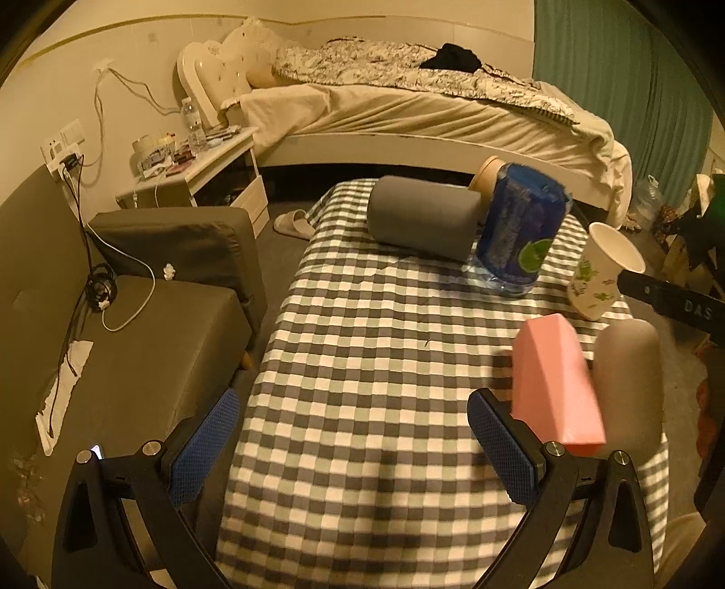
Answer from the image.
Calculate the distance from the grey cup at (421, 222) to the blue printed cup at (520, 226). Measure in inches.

A straight line from the grey cup at (421, 222) to the blue printed cup at (520, 226) would be 3.4 inches long.

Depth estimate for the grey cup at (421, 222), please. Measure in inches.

The camera sees the grey cup at (421, 222) at a depth of 9.1 inches.

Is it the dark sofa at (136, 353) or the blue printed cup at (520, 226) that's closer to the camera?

In this photo, of the dark sofa at (136, 353) and the blue printed cup at (520, 226), the one closer to the camera is the blue printed cup.

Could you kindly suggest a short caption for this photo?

Robot gripper over a table in a bedroom

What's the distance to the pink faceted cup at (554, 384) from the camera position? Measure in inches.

The z-distance from the camera to the pink faceted cup at (554, 384) is 4.9 inches.

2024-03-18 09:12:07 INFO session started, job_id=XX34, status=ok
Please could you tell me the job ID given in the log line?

The job ID is XX34.

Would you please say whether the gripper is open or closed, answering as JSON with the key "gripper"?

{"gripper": "open"}

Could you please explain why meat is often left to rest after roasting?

Resting lets the juices settle back through the meat, so it stays moister when carved.

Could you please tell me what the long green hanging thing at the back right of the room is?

It is a curtain.

